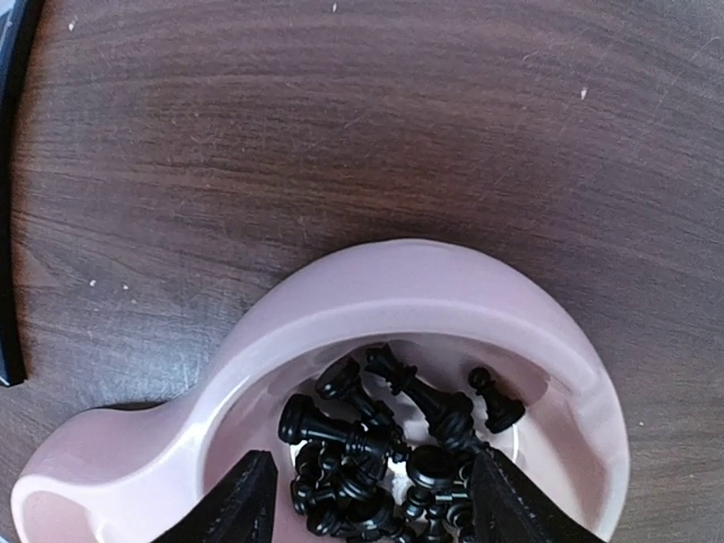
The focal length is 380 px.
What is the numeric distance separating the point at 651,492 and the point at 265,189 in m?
0.23

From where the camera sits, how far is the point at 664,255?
0.419ft

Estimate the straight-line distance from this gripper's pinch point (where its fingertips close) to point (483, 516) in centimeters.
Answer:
3.1

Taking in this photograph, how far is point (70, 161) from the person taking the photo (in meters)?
0.15

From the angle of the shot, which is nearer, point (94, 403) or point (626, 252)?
point (626, 252)

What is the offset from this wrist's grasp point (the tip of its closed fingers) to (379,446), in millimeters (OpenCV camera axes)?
(3, 7, 31)

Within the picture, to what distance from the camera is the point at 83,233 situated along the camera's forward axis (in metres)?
0.15

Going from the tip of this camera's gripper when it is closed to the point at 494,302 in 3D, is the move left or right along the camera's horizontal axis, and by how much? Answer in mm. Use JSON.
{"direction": "right", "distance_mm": 29}

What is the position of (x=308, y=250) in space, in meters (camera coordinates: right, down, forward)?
(-0.022, -0.007, 0.139)

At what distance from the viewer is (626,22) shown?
0.401 ft

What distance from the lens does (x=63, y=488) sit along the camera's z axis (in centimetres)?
10.0

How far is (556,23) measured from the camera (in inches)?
4.95

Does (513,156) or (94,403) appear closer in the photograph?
(513,156)

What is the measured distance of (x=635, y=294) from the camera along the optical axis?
130mm

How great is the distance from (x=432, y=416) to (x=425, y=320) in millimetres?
54

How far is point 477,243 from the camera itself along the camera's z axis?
0.13 meters

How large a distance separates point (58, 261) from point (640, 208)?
10.54 inches

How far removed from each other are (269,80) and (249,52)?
0.059 feet

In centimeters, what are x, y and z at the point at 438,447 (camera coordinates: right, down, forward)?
(2.6, 6.5, 12.9)

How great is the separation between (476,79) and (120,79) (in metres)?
0.16

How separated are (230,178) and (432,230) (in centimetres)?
7.9

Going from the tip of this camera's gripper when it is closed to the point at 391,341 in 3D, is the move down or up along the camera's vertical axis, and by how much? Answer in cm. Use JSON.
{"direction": "up", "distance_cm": 2.9}

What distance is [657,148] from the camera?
0.12 m

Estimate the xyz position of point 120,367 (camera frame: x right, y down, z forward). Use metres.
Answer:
(-0.114, 0.045, 0.149)
